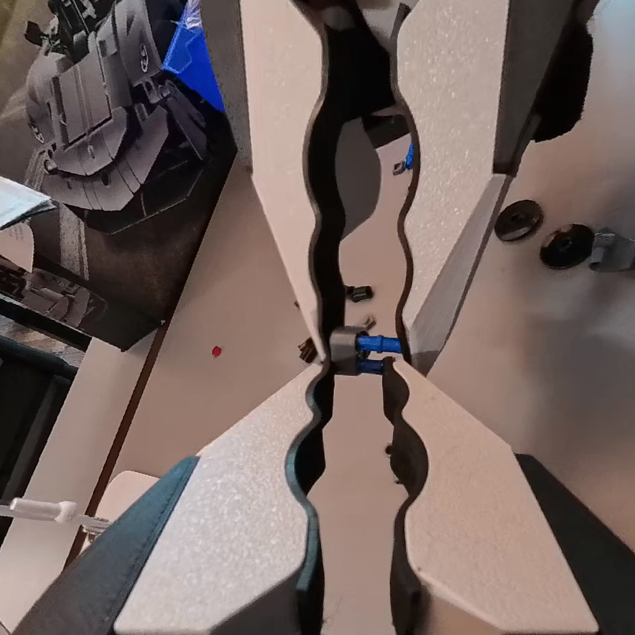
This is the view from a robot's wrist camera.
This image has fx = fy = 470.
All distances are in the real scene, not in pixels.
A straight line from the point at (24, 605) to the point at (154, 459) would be 19.7 centimetres long.
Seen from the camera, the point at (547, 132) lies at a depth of 14.2 centimetres.
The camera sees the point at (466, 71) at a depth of 11.6 centimetres.
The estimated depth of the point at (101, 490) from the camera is 40.4 centimetres.
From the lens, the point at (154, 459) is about 36.9 centimetres away.
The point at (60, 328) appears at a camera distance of 189.8 centimetres.
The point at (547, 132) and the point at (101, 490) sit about 42.0 centimetres from each other.
